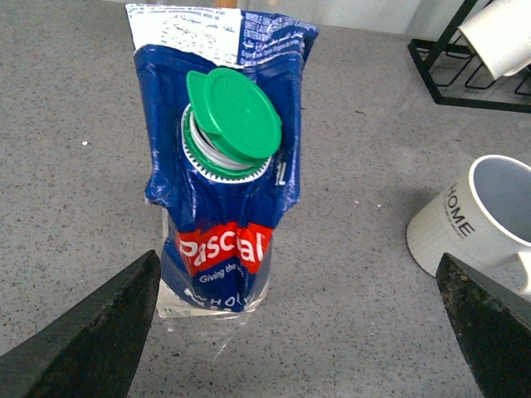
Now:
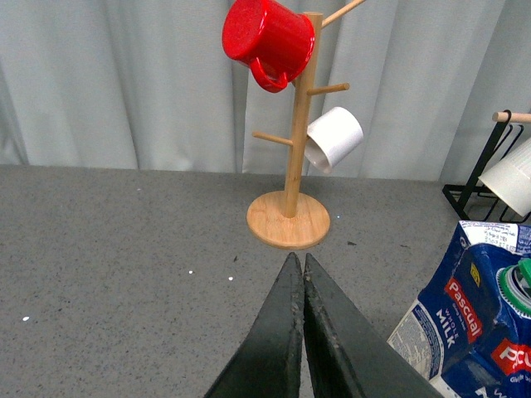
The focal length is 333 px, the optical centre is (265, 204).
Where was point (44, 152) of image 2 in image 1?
out of view
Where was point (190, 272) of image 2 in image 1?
[84, 142]
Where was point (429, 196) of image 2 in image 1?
[392, 52]
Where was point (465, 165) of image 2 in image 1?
[438, 15]
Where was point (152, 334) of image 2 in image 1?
[31, 227]
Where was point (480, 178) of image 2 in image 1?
[462, 28]
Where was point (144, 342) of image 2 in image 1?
[20, 237]
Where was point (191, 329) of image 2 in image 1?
[87, 218]
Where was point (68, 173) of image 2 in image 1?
out of view
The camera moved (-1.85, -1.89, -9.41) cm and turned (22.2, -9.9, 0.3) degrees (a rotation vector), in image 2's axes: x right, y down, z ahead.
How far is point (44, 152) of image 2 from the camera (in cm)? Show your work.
Same point in image 1: out of view, so can't triangulate
Estimated depth ≈ 60.7 cm
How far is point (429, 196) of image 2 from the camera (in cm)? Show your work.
Same point in image 1: (392, 52)
Lens distortion: small
With the camera's turn undone = (392, 52) rotated by (-22.2, 9.9, -0.3) degrees = (447, 184)
Disparity in x = 447 - 429 = 18 px
Pixels from centre = 447 - 265 = 182 px
Depth = (focal length · move right - pixels from centre · move ahead) / disparity = (333 · (-1.85) - 182 · (-9.41)) / 18 = (-616.05 - (-1712.62)) / 18 = 1096.57 / 18 = 60.9 cm
